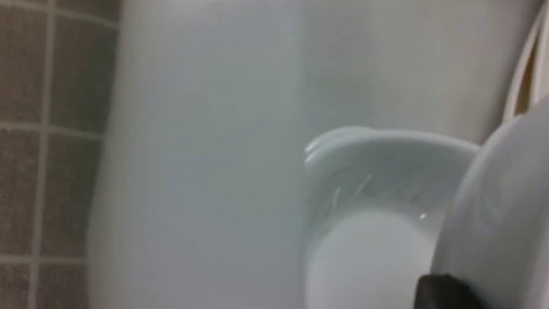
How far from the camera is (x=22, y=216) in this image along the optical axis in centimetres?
20.9

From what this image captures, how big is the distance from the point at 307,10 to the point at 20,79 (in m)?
0.142

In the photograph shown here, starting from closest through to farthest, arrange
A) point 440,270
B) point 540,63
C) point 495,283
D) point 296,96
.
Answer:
1. point 495,283
2. point 440,270
3. point 296,96
4. point 540,63

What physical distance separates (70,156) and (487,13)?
0.262 m

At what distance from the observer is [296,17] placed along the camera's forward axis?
28.3 centimetres

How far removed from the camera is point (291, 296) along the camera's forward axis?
0.727ft

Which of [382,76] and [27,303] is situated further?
[382,76]

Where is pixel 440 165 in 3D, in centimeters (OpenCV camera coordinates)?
(6.7, 0.4, 23.1)

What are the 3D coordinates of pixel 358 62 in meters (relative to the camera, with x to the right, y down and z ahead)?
(0.044, -0.048, 0.298)

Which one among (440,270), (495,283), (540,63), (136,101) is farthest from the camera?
(540,63)

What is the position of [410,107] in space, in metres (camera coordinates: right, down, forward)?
(0.073, -0.026, 0.309)

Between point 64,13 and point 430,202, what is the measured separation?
6.70 inches

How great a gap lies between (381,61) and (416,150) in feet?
0.300

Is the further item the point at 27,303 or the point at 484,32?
the point at 484,32

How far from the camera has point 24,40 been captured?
223mm

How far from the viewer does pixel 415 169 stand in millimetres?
232

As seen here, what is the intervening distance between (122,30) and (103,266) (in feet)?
0.327

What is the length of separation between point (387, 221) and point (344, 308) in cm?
4.1

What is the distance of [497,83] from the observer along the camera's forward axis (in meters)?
0.342

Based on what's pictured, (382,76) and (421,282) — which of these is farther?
(382,76)

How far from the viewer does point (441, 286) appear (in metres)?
0.103

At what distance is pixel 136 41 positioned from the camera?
9.51 inches

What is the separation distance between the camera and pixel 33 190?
21.3 cm
